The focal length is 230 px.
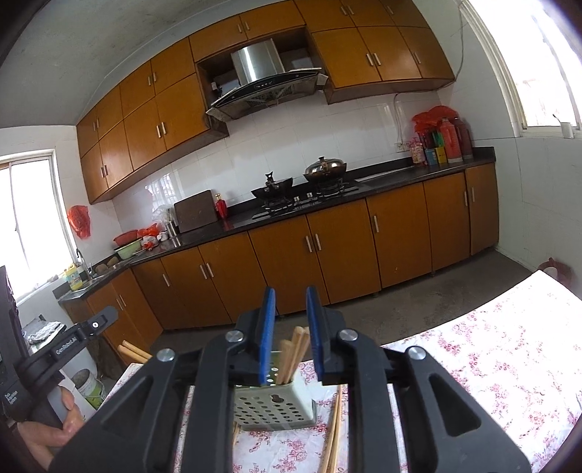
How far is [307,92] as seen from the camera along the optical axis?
1559 millimetres

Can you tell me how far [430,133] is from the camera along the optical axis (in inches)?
59.12

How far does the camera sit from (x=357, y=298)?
1554 millimetres

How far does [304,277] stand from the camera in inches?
57.69

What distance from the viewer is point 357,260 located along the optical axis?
4.637 ft

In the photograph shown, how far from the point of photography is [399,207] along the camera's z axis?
1.29 meters

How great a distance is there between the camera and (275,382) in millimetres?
225

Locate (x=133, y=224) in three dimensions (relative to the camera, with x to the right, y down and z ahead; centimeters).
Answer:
(-175.6, -14.1, 208.0)

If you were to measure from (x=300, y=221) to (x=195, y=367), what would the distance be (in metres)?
1.30

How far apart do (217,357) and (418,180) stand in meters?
1.49

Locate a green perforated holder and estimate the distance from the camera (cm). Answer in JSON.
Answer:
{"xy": [273, 406], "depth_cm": 23.9}

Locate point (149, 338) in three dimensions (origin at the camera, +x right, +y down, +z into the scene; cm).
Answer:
(-121.0, 86.9, 151.1)

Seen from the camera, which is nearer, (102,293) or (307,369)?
(307,369)

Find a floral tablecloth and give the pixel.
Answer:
(512,347)

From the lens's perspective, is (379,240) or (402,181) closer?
(402,181)

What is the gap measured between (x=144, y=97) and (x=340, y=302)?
2.30 m

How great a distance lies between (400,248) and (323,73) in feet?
4.40

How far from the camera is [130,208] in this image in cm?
203.8

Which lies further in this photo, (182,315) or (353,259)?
(182,315)
